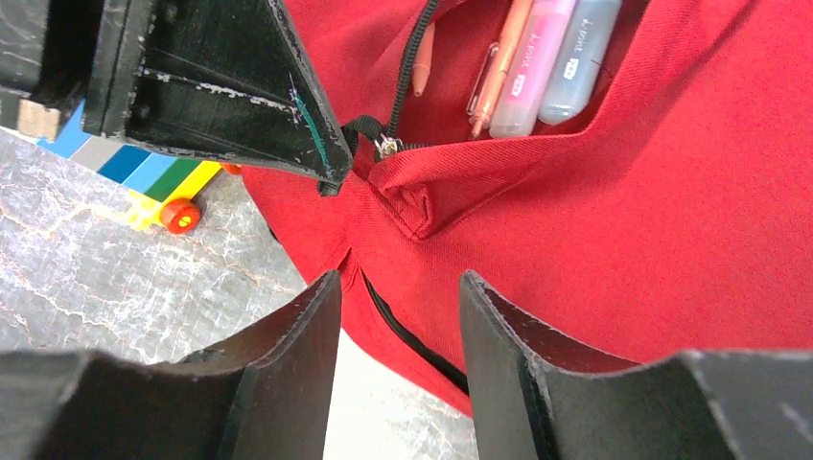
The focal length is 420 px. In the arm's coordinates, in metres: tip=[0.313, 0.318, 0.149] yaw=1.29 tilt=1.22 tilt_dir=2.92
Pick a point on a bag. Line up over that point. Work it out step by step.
Bag: at (628, 218)
Going straight down, the gripper lands at: (418, 300)
Gap right in the picture ≈ 0.102 m
Gap up in the picture ≈ 0.039 m
Picture right, in the arm's axes = (cos(yaw), sin(yaw)) = (cos(1.29), sin(1.29)) = (0.277, 0.961)
Picture up, in the arm's axes = (-sin(yaw), cos(yaw)) = (-0.961, 0.277)
Move = gap right * picture right + gap up * picture up = 0.102 * (0.277, 0.961) + 0.039 * (-0.961, 0.277) = (-0.009, 0.109) m
Target = tip + move = (0.313, 0.318) + (-0.009, 0.109) = (0.304, 0.427) m
Length of the move = sqrt((-0.009)^2 + 0.109^2) = 0.109 m
Already lined up (within 0.02 m)? 0.109 >= 0.02, so no
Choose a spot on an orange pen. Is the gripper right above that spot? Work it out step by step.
Orange pen: at (498, 72)
Going straight down, the gripper lands at: (418, 300)
Gap right in the picture ≈ 0.045 m
Gap up in the picture ≈ 0.124 m
Picture right, in the arm's axes = (cos(yaw), sin(yaw)) = (cos(1.29), sin(1.29)) = (0.277, 0.961)
Picture up, in the arm's axes = (-sin(yaw), cos(yaw)) = (-0.961, 0.277)
Move = gap right * picture right + gap up * picture up = 0.045 * (0.277, 0.961) + 0.124 * (-0.961, 0.277) = (-0.107, 0.078) m
Target = tip + move = (0.313, 0.318) + (-0.107, 0.078) = (0.206, 0.396) m
Length of the move = sqrt((-0.107)^2 + 0.078^2) = 0.132 m
Lined up (within 0.02 m)? 0.132 >= 0.02, so no
